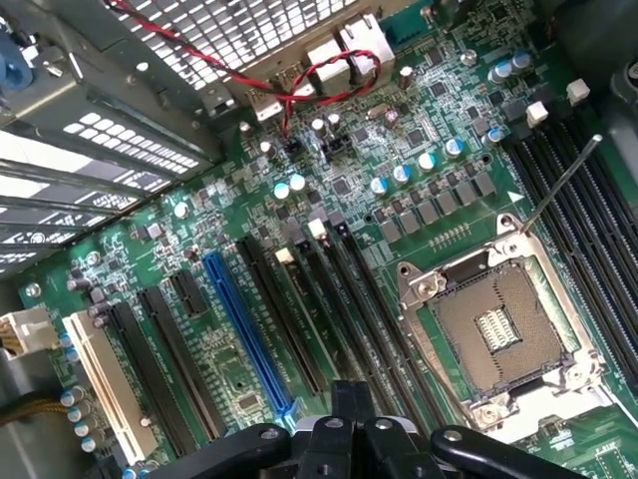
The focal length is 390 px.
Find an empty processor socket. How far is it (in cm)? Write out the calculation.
Location: (498, 343)
Edge pixels: (472, 276), (522, 382)
Size in pixels = sqrt((522 - 472)^2 + (382 - 276)^2) = 117 px
Real size ≈ 5.9 cm
Depth = focal length * real size / size in pixels = 390 * 5.9 / 117 = 19.7 cm
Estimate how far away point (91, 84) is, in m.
0.11
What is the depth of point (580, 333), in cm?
19.5
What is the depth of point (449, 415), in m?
0.20
